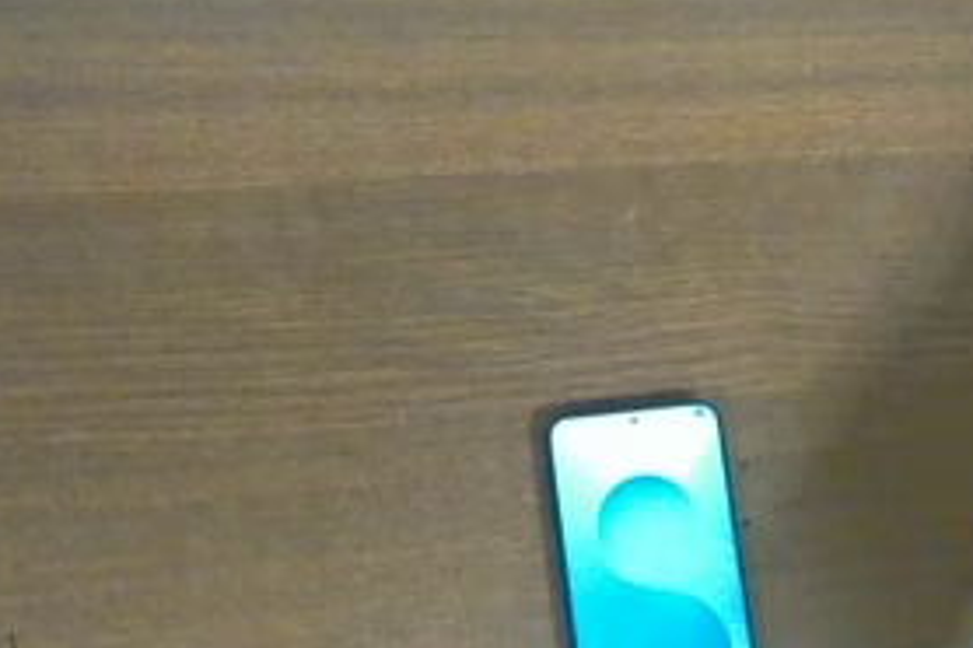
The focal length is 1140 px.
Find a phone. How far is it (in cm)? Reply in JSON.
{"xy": [635, 457], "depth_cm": 47.7}
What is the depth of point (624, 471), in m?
0.475
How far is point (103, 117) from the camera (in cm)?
47.3
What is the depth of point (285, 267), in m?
0.475
